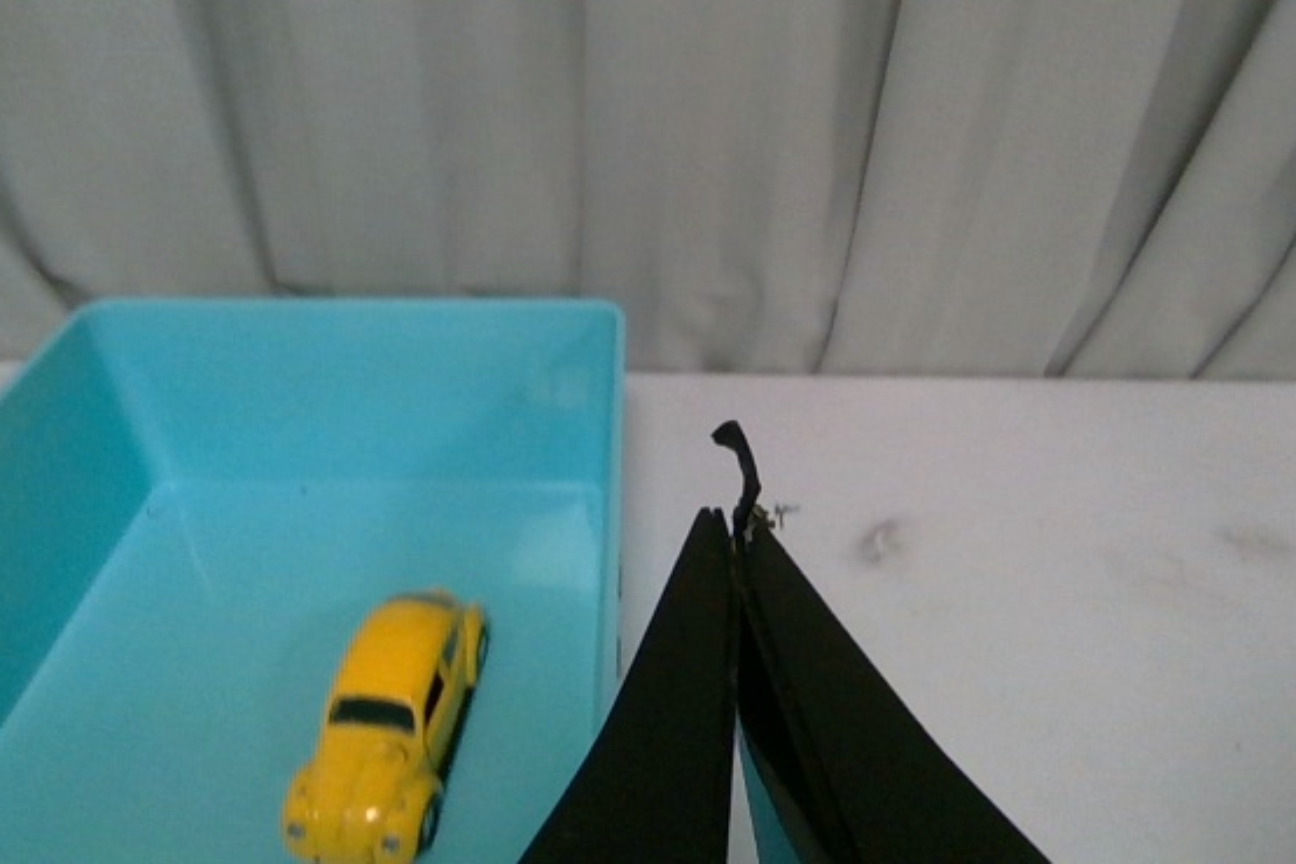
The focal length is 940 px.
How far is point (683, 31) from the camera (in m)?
0.395
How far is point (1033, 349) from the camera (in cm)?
51.7
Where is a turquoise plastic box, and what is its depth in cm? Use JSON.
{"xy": [129, 577], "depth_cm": 41.0}
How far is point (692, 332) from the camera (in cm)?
51.4
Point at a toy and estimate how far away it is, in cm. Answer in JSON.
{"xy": [363, 804], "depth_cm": 29.0}
